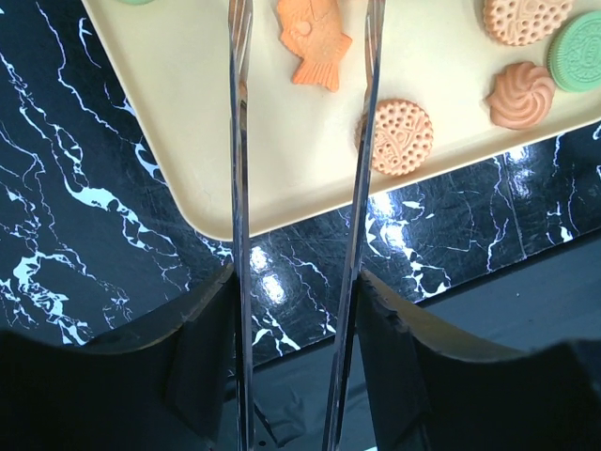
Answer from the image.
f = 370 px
- does the camera sit more than 500mm from the orange fish-shaped cookie @ (315, 42)
Return a boolean.
- False
- Checking: how far is the spot at pixel (40, 23) from my camera right now? Roughly is fine.
- 215mm
- What's the camera's distance to the pale yellow tray @ (169, 113)? Roughly is fine.
- 232mm
- Depth to the spot at pixel (205, 387), please. Roughly is fine.
- 97mm
